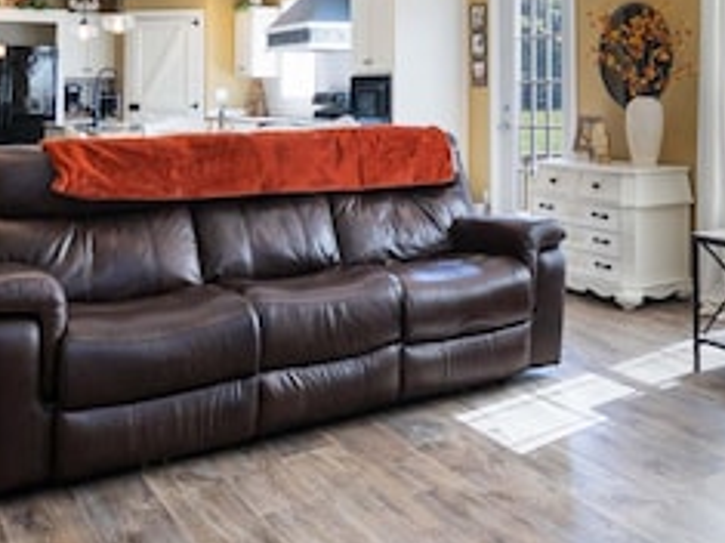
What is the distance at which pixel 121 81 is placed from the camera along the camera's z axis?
11.3m

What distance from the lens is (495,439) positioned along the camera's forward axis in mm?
3520

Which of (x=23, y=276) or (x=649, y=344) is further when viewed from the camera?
(x=649, y=344)

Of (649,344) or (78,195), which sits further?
(649,344)

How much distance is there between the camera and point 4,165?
380 cm

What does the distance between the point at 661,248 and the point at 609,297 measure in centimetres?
42

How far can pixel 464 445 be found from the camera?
3.49m

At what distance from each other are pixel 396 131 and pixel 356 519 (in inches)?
80.4

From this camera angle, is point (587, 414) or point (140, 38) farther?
point (140, 38)

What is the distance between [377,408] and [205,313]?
2.70 ft

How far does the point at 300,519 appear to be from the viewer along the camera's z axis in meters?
2.99

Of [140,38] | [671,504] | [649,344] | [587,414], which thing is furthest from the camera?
[140,38]

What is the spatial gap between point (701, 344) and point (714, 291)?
1018 millimetres

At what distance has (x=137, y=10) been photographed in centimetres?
1136

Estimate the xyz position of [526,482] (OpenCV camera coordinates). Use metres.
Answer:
(0.54, 0.67, 3.12)

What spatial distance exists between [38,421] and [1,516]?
0.92ft

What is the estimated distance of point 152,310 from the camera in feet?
11.5

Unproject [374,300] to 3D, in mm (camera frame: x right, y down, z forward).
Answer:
(64, 102, 3707)

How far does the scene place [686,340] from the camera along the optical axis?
4587 mm

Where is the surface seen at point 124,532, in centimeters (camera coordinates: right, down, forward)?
(-65, 73, 302)

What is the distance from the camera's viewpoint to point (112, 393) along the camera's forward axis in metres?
3.30

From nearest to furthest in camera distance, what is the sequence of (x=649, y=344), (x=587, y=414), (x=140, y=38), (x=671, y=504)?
1. (x=671, y=504)
2. (x=587, y=414)
3. (x=649, y=344)
4. (x=140, y=38)

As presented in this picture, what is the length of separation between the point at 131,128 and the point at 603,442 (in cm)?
676
